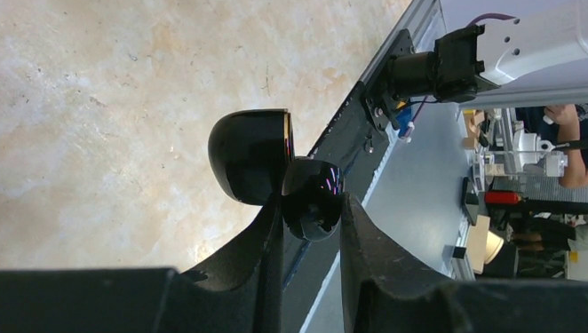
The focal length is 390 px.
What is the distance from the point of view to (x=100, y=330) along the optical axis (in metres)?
0.032

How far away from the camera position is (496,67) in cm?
42.5

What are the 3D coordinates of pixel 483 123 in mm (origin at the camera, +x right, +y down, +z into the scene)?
(517, -116, 1013)

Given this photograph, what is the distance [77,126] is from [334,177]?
6.83 inches

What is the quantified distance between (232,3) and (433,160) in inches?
20.68

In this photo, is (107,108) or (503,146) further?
(503,146)

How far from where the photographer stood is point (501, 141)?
1.336 metres

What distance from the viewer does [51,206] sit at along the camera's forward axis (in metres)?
0.222

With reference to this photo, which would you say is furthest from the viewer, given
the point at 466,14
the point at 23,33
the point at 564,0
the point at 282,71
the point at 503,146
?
the point at 503,146

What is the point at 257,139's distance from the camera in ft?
0.432

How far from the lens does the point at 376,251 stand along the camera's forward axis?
92mm

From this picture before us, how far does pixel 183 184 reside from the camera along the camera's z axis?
11.44 inches

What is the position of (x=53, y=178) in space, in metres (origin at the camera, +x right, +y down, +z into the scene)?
(-0.135, 0.007, 0.222)

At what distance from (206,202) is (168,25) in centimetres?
13.4

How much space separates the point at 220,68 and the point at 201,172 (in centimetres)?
8.7

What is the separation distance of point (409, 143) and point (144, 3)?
18.98 inches

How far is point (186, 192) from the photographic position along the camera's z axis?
0.292m

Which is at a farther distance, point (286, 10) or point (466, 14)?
point (466, 14)

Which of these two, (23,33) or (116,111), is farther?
(116,111)

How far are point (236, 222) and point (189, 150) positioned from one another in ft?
0.256

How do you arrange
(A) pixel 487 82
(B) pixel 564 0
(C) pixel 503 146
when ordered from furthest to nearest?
(C) pixel 503 146 > (B) pixel 564 0 > (A) pixel 487 82

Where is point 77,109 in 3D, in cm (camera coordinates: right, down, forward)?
(-12.7, -3.4, 23.0)

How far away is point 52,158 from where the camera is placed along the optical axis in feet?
0.724
